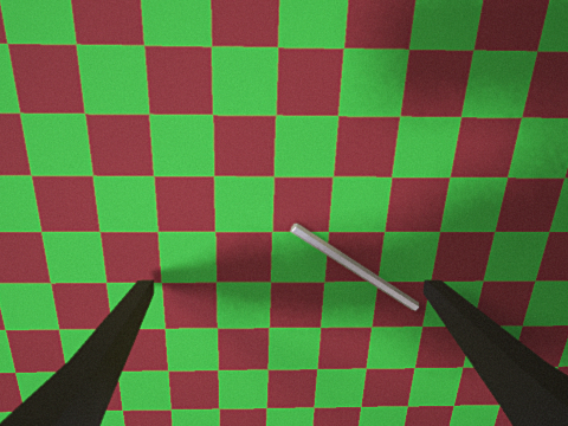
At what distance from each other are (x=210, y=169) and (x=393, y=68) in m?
0.059

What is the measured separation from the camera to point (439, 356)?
0.481 feet

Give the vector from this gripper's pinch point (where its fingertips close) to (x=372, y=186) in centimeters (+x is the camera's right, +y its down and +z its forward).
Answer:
(2.5, -3.1, 0.0)

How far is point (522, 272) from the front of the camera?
0.138 meters

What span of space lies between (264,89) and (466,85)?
0.057 m

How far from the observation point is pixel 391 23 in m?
0.107

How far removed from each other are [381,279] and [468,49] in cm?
7.2

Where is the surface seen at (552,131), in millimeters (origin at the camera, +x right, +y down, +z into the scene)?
(78, -24, 122)

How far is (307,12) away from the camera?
0.104 metres

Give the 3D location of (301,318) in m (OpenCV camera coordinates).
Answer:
(0.006, 0.036, 0.135)

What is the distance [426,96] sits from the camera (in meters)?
0.115

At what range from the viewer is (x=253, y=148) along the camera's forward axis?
114 mm

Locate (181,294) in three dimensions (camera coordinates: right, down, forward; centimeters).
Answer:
(-3.4, 2.7, 12.7)

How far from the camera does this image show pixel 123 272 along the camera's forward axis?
0.403 ft

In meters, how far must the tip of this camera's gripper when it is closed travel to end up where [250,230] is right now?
0.021

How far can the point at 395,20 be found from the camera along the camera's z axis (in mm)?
107

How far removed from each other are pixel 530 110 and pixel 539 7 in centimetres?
2.7

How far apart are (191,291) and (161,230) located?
0.023m

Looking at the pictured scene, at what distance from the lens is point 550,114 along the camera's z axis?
0.120 metres

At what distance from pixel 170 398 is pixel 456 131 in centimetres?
13.1
